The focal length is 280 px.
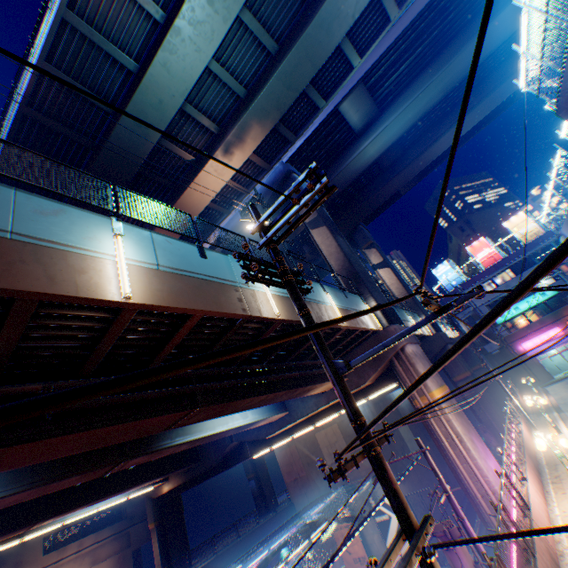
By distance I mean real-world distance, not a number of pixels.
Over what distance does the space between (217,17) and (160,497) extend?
40.4 m

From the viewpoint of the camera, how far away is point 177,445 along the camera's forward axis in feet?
46.3

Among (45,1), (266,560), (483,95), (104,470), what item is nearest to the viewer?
(104,470)

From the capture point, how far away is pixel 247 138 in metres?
18.9

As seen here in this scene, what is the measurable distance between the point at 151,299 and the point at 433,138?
1251 inches

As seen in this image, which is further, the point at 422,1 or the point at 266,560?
the point at 266,560

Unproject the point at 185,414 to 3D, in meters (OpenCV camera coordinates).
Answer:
(-3.37, 4.49, 9.75)

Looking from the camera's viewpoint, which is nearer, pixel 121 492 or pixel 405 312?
pixel 121 492

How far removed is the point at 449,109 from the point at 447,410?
91.1 feet

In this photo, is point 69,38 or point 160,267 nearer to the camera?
point 160,267

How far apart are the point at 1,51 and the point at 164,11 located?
55.2ft

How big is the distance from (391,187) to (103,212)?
27661 millimetres

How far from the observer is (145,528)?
36719mm

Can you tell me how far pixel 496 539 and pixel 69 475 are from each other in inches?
531

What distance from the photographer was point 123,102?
605 inches

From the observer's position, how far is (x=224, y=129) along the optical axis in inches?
740

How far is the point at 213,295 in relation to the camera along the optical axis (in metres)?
8.18

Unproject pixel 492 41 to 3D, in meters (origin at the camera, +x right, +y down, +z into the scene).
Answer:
(15.79, -18.42, 21.55)

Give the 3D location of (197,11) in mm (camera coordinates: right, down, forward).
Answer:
(-3956, -12477, 12984)

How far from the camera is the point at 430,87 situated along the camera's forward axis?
896 inches

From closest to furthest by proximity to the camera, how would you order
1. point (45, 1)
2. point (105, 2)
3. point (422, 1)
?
point (105, 2) < point (45, 1) < point (422, 1)

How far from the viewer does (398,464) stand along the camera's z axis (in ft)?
87.4

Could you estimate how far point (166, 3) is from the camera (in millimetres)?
13578
